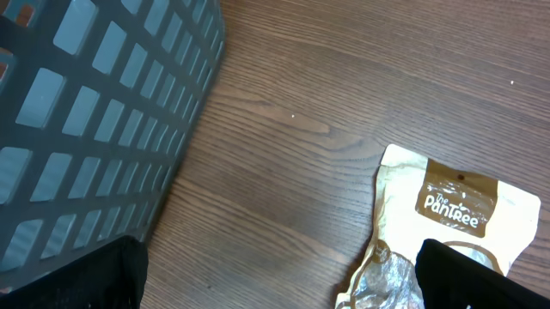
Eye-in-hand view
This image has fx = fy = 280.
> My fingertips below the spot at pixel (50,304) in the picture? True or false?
False.
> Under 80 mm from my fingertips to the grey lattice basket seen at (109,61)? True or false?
False.
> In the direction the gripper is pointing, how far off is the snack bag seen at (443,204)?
15.4 cm.
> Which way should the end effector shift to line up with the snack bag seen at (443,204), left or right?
Right.
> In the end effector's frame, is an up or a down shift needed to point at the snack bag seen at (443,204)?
Down.
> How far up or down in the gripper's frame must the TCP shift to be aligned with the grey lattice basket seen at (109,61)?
Up 5.1 cm.
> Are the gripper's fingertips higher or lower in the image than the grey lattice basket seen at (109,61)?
Lower.
